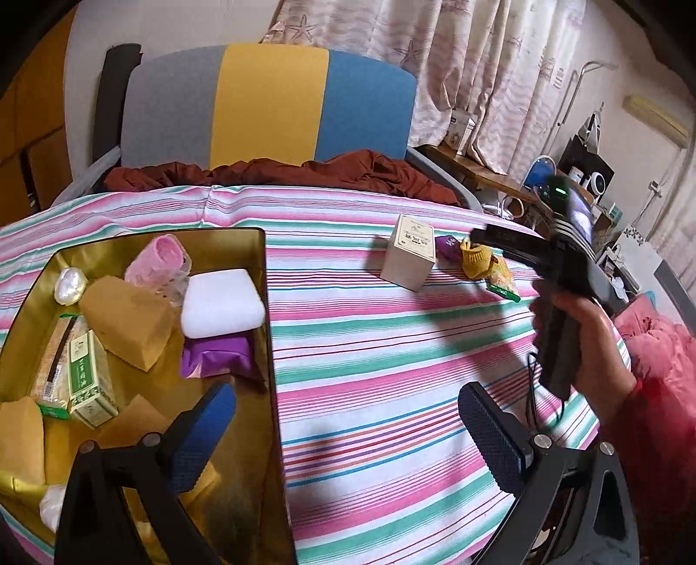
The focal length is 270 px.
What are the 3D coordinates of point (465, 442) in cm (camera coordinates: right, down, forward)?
(10.3, 11.9, 19.1)

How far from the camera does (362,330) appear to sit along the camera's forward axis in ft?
0.83

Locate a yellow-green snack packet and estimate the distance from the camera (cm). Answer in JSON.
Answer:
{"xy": [505, 282], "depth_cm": 36.1}

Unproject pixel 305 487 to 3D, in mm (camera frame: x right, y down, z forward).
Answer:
(-26, 122, 146)

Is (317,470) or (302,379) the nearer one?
(317,470)

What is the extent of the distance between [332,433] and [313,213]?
0.31 m

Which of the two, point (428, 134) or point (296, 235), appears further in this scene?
point (428, 134)

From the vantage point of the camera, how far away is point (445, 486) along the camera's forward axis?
0.16m

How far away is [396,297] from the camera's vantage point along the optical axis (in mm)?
300

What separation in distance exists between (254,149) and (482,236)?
82.4 centimetres

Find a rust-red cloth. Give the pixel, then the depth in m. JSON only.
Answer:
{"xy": [277, 171], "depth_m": 0.438}

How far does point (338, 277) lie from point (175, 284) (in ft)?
0.57

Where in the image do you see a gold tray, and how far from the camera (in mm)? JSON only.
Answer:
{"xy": [262, 260], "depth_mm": 209}

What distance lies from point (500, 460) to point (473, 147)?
138.9 centimetres

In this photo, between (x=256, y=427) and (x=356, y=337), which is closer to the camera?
(x=256, y=427)

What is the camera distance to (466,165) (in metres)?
0.94

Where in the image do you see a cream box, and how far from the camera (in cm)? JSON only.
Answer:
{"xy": [409, 252], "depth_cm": 28.3}

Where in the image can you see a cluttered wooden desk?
(478, 168)

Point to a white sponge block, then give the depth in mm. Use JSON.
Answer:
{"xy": [221, 301], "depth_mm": 171}

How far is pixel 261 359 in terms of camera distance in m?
0.18

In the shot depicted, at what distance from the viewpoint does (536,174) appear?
54.24 inches

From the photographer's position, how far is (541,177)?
1397mm

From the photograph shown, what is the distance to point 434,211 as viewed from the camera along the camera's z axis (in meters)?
0.51
